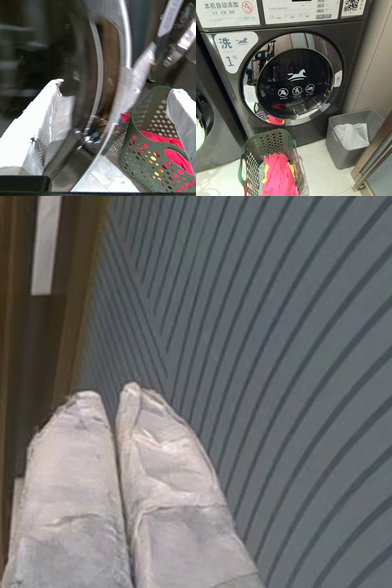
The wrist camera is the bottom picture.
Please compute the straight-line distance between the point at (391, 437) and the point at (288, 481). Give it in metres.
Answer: approx 0.064 m
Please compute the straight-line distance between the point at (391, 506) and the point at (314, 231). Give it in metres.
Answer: approx 0.091 m
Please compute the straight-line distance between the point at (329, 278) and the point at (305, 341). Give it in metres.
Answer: approx 0.026 m
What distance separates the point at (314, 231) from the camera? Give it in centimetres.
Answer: It's about 26.4 cm away.
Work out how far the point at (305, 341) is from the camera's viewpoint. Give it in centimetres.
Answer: Maybe 27.9 cm.
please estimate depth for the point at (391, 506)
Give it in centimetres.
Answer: Looks like 25.1 cm.
